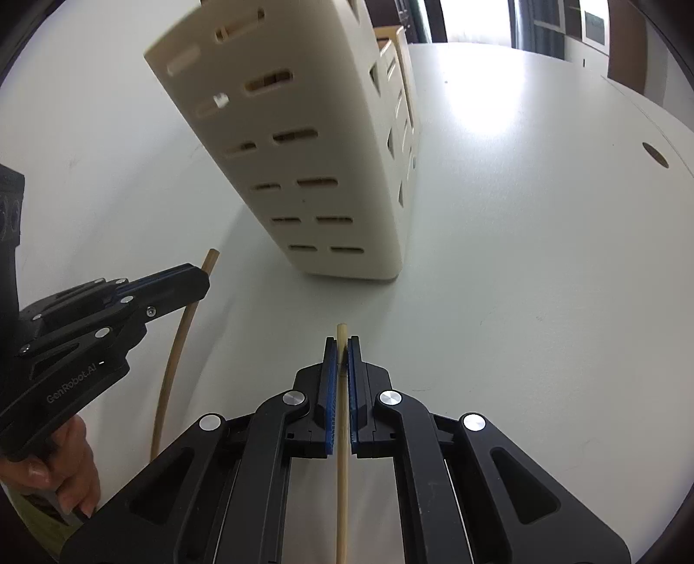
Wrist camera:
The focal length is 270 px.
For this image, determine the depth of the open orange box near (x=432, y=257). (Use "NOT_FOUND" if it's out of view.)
NOT_FOUND
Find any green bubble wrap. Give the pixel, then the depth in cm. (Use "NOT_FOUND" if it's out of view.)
NOT_FOUND
